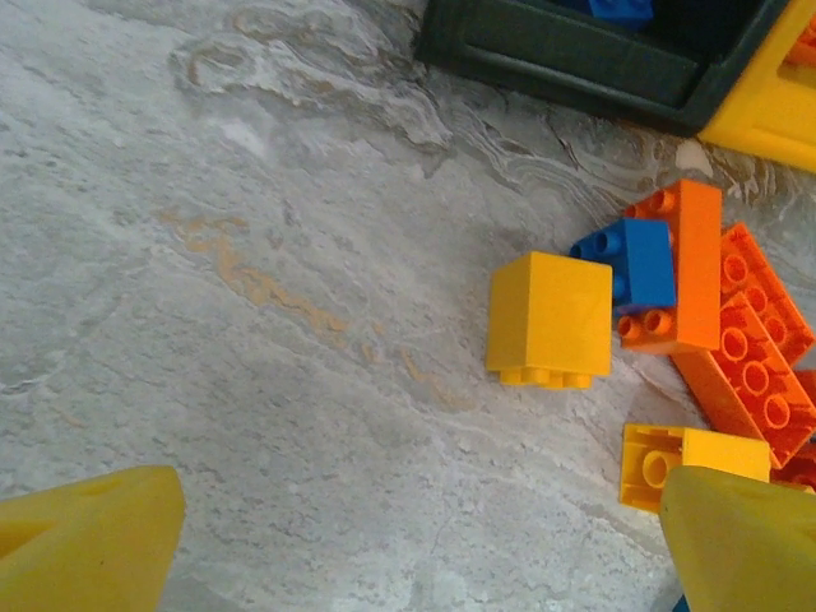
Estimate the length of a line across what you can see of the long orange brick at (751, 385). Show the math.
Physical size: about 3.7 cm
Edges: (706, 414), (786, 363)
Size in the image = sqrt((786 - 706)^2 + (414 - 363)^2) = 95 px
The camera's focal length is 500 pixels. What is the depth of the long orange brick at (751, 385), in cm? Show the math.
Distance = focal length * physical size / size in the image = 500 * 3.7 / 95 = 19.5 cm
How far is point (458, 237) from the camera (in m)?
0.194
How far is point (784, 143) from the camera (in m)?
0.205
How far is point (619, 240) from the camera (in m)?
0.180
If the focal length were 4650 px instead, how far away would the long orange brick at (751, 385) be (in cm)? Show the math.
Distance = focal length * physical size / size in the image = 4650 * 3.7 / 95 = 181.1 cm
